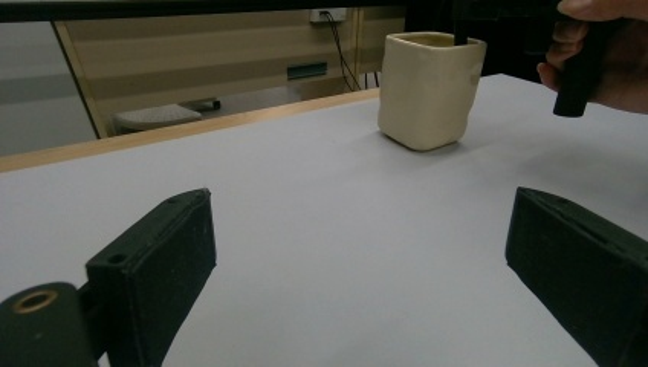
**Question:** I want the one farther from the camera, the point at (205, 106) or the point at (364, 95).
**Answer:** The point at (205, 106).

**Question:** With the point at (35, 245) as zero, what's the depth of the point at (196, 142)? Roughly is fine.
**Answer:** Approx. 0.14 meters.

**Question:** distance camera the point at (170, 48)
Roughly is fine.
**Answer:** Approx. 1.23 meters.

**Question:** What is the depth value of the point at (320, 78)? Roughly is fine.
**Answer:** Approx. 1.62 meters.

**Question:** distance camera the point at (17, 149)
Roughly is fine.
**Answer:** Approx. 1.10 meters.

**Question:** How far are the point at (35, 245) and the point at (205, 106) from each other? Roughly is fine.
**Answer:** Approx. 1.99 meters.

